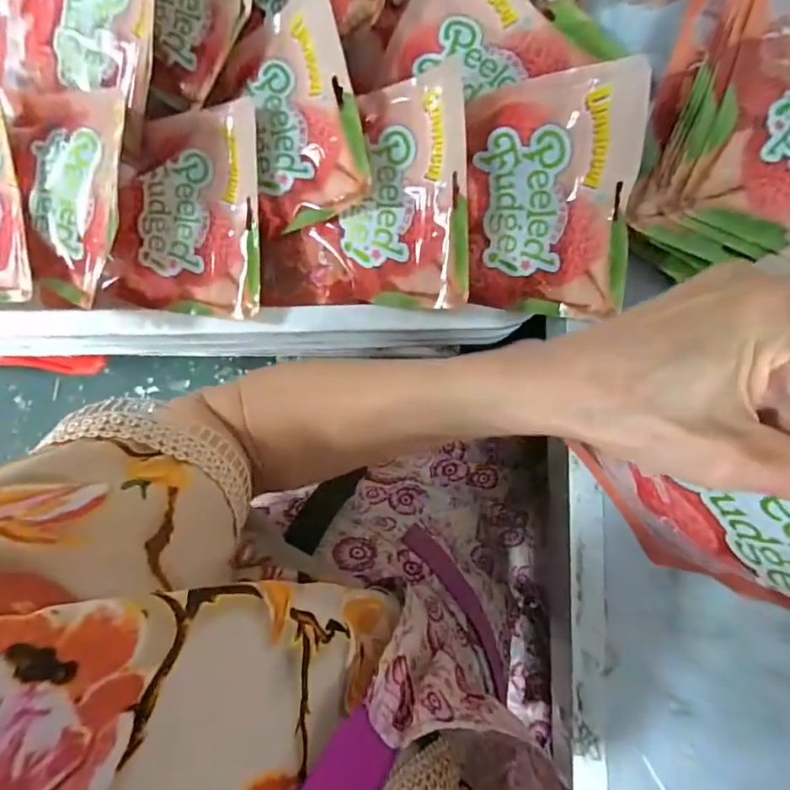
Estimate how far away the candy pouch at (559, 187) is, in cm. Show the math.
Opposite edges: (578, 66), (578, 319)
Real size ≈ 17.0 cm
Size in the image = 319 - 66 = 253 px
Focal length ≈ 500 px
Depth = focal length · real size / size in the image = 500 · 17.0 / 253 = 33.6 cm
